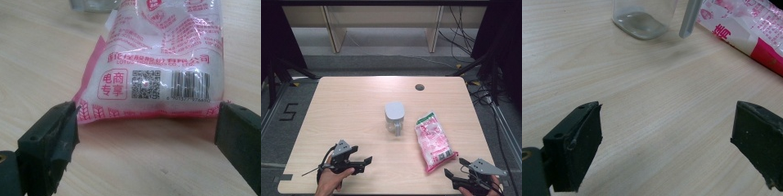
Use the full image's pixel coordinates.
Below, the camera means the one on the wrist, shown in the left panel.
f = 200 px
> Can you tell how far point (29, 15) is from the camera?
33.1 centimetres
> So is the bag at pixel (163, 48) further from the camera than 40 centimetres, would you say?
no
> Depth check: which is nearer the camera, point (7, 155) or point (134, 146)?
point (7, 155)
> camera to point (157, 75) distance pls
14.8 centimetres
> What's the z-distance of point (213, 61) from the camera?
15.3 centimetres
